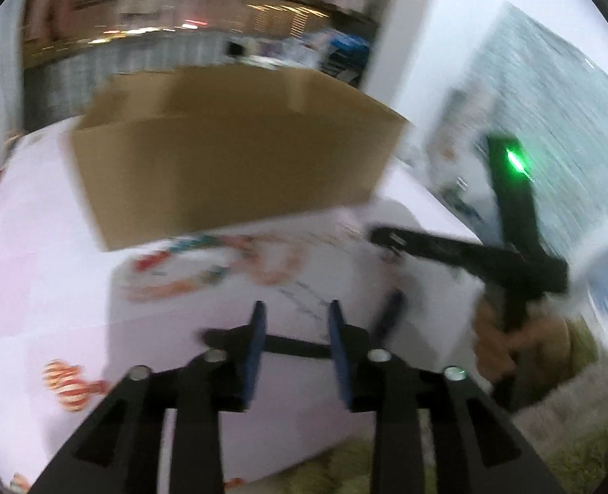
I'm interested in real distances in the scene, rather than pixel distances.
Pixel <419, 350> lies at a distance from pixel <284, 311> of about 109 mm.
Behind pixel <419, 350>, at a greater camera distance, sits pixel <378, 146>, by 56 mm.
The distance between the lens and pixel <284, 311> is 170 mm.
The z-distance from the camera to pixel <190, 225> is 205 mm.
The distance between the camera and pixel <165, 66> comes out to 1498 mm.
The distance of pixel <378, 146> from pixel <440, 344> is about 188 mm.
